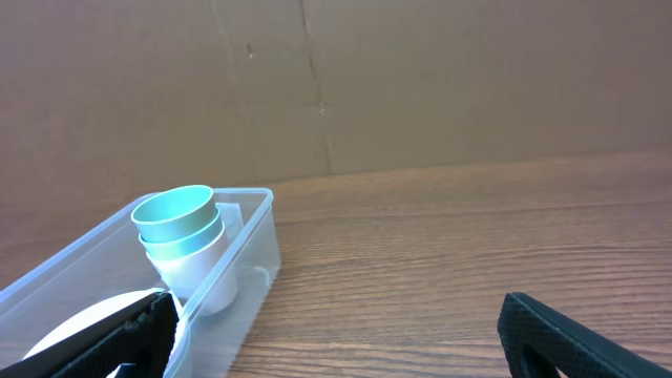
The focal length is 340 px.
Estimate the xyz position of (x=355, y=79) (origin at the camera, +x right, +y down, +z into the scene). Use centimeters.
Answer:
(3.7, -17.8, 55.8)

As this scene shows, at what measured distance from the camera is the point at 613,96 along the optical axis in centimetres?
52.0

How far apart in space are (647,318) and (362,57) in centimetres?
46.1

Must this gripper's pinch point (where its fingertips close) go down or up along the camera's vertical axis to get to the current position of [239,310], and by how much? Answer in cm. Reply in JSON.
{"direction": "down", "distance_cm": 7.8}

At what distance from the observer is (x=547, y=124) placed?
55.2cm

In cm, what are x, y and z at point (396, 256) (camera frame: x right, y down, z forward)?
(7.5, 8.2, 40.2)

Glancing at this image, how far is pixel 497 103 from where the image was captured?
548 millimetres

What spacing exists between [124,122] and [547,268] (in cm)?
71.4

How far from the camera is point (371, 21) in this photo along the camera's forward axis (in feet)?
1.69

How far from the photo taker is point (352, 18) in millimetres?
517

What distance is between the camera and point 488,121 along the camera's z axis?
0.56 m

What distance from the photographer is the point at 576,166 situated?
530 millimetres

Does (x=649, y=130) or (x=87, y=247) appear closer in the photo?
(x=87, y=247)

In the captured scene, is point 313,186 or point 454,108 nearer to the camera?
point 454,108

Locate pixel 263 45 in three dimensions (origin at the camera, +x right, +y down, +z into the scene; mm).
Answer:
(-114, -230, 551)

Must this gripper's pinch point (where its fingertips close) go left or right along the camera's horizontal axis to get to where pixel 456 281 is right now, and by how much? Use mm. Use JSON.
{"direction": "right", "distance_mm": 127}

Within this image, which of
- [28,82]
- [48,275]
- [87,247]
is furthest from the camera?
[28,82]

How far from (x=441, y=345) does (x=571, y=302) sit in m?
0.13

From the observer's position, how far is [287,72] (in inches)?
22.29

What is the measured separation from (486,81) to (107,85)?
65.6 centimetres

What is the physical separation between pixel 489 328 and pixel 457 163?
36.0 centimetres

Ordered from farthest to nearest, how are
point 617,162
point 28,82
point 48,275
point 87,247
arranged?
point 28,82
point 617,162
point 87,247
point 48,275

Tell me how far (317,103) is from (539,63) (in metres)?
0.35

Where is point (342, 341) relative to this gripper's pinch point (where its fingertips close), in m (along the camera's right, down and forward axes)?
(0.009, 0.104, 0.212)

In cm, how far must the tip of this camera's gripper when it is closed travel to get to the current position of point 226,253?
20.8

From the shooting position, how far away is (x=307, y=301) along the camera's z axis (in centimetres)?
35.9

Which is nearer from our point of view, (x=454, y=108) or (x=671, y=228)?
(x=671, y=228)
